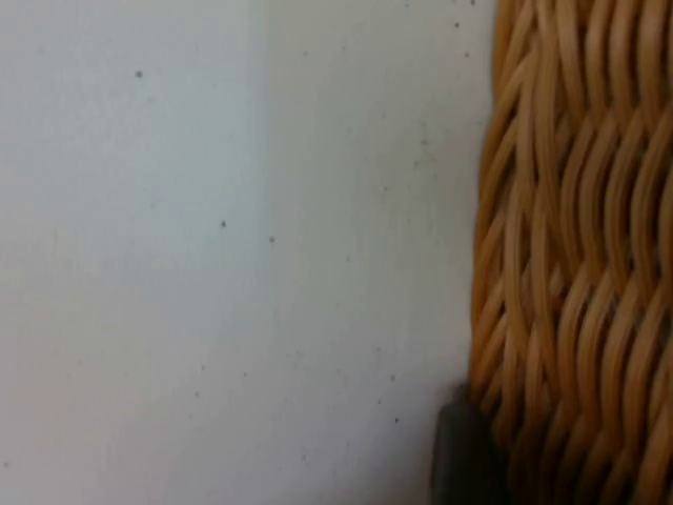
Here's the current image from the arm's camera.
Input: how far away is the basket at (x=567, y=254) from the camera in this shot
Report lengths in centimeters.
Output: Depth: 10.5 cm.
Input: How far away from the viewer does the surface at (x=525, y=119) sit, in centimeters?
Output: 11.0 cm, roughly.
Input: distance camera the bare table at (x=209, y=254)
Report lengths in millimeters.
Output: Maybe 104 mm.
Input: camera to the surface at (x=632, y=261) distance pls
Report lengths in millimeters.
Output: The surface at (x=632, y=261) sits about 98 mm away.
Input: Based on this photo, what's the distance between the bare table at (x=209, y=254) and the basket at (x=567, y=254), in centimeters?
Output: Around 5.8 cm, point to point.
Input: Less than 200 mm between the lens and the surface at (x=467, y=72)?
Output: yes
